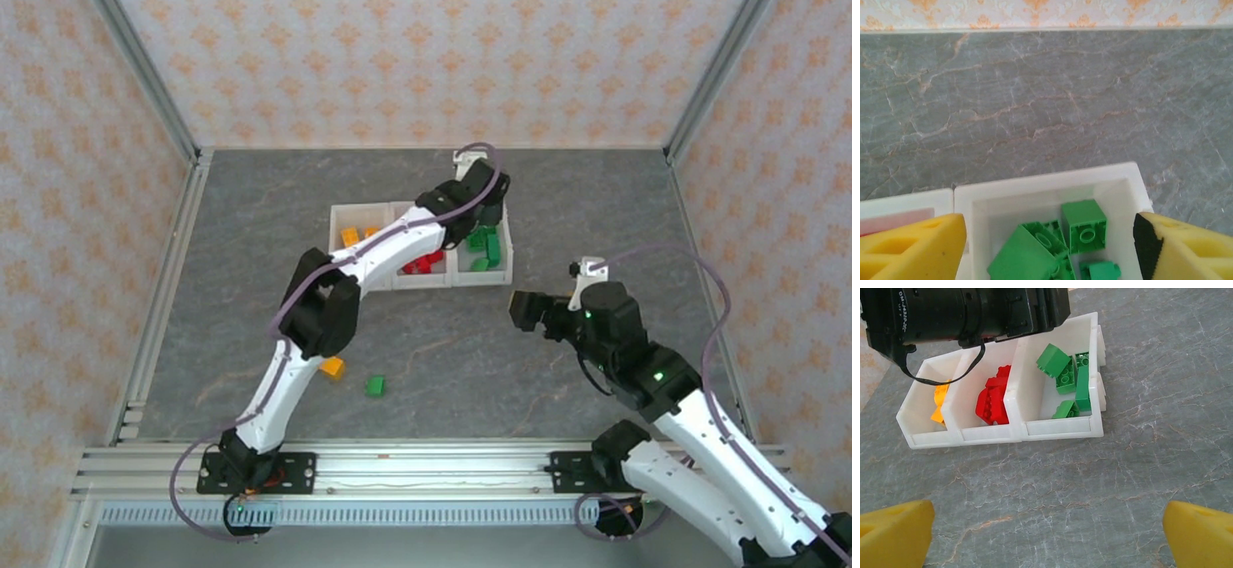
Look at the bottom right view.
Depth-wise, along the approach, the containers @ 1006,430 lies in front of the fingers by 23.5 centimetres.
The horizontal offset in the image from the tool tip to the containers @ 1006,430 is 6.5 centimetres to the left.
